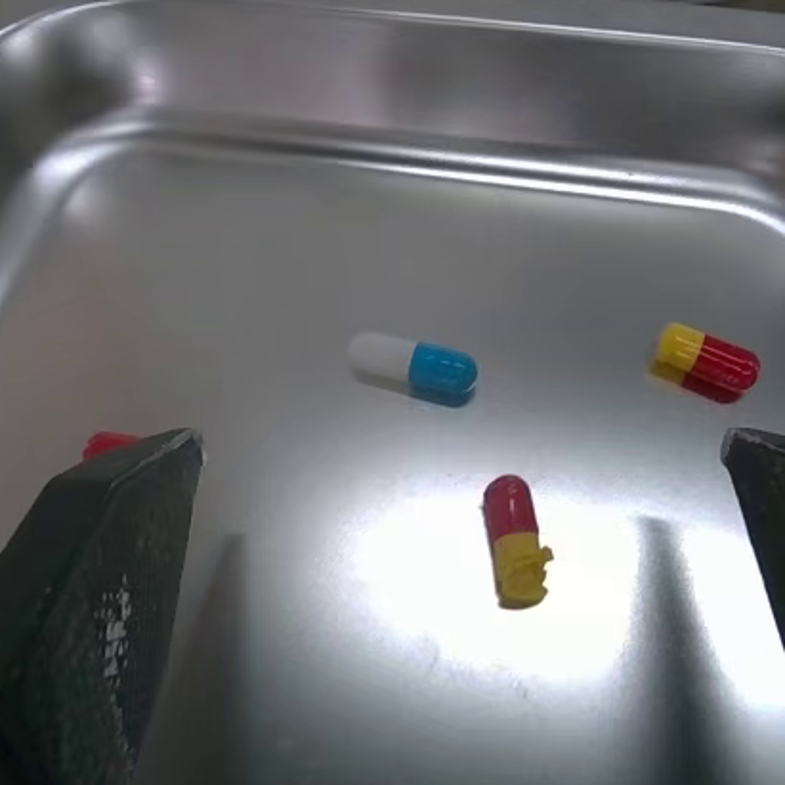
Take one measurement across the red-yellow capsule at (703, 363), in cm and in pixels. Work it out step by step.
Actual size: about 1.7 cm
Opposite edges: (659, 346), (753, 382)
Size in pixels = sqrt((753 - 659)^2 + (382 - 346)^2) = 101 px
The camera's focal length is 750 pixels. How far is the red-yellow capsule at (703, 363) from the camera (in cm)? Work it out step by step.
Depth = focal length * actual size / size in pixels = 750 * 1.7 / 101 = 12.6 cm
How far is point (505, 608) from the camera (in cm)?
11.6
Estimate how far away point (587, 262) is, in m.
0.15
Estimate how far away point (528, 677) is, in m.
0.11
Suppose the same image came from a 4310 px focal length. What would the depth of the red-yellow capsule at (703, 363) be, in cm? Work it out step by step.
Depth = focal length * actual size / size in pixels = 4310 * 1.7 / 101 = 72.5 cm
